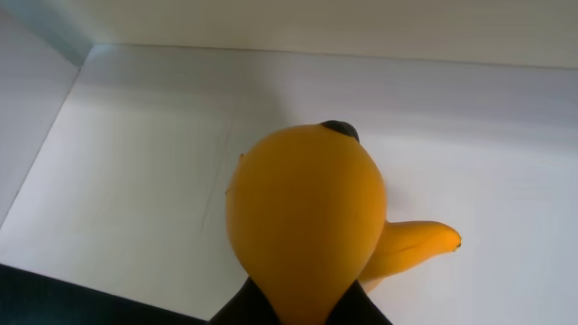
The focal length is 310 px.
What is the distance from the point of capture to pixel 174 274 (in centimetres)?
19.3

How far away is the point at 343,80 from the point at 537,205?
14.1 centimetres

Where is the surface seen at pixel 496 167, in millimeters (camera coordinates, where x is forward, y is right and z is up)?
(184, 125, -3)

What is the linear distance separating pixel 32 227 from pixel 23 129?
7.6 centimetres

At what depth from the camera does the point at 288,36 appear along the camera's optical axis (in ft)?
0.739

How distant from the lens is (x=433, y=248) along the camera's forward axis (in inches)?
4.73

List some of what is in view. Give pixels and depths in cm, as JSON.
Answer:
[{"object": "orange toy", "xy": [307, 219], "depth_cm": 7.1}]

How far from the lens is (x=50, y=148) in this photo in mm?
246

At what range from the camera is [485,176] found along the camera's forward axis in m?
0.183

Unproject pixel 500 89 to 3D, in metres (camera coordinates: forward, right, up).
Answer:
(0.202, 0.140, 0.048)

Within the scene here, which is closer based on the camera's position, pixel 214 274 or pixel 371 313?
pixel 371 313

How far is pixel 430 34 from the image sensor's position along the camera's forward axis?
0.647 ft

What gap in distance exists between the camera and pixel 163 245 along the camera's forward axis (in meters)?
0.201

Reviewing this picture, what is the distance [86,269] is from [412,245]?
208 millimetres

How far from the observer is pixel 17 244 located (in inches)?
8.69

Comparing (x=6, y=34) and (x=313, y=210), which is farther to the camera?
(x=6, y=34)

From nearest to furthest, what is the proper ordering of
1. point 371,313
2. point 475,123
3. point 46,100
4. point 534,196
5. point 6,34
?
1. point 371,313
2. point 534,196
3. point 475,123
4. point 6,34
5. point 46,100

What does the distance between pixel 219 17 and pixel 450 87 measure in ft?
0.559
